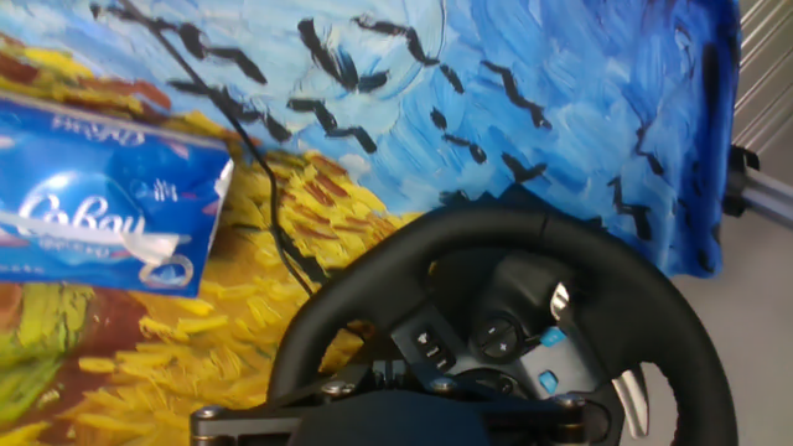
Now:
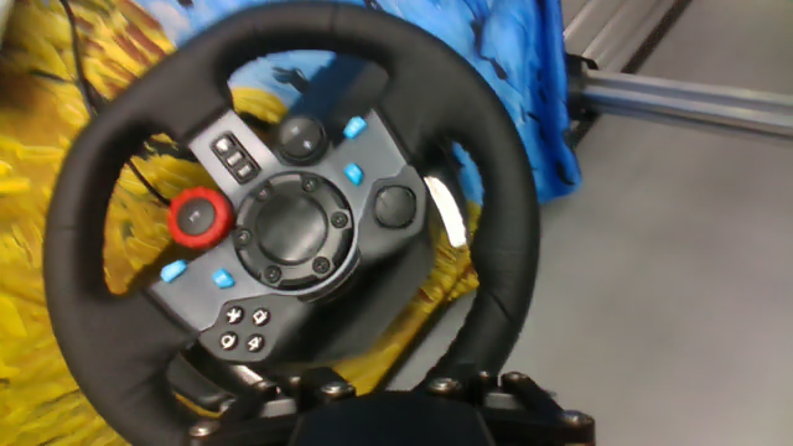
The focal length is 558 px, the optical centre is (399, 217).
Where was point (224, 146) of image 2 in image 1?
[424, 340]
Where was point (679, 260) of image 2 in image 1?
out of view
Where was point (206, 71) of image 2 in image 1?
[412, 267]
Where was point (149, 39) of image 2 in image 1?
[335, 183]
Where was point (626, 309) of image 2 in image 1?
[744, 382]
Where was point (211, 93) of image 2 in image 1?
[415, 289]
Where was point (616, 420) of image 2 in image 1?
out of view
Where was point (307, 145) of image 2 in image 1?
[504, 348]
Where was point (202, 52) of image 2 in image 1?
[409, 252]
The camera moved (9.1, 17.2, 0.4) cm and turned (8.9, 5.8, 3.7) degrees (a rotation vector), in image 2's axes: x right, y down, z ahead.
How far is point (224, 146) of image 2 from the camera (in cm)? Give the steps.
Same point in image 1: (424, 340)
Lens distortion: small
Corrected for the turn = (424, 340) rotated by (-8.9, -5.8, -3.7) degrees = (378, 435)
Disparity in y = 435 - 146 = 289 px
Pixels from centre = 435 - 217 = 218 px
Depth = (focal length * move down - pixels from centre * move ahead) / disparity = (558 * 17.2 - 218 * 0.4) / 289 = (9597.6 - 87.2) / 289 = 9510.4 / 289 = 32.9 cm
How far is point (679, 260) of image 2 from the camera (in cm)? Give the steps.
Same point in image 1: out of view, so can't triangulate
Depth by eye: about 68.0 cm
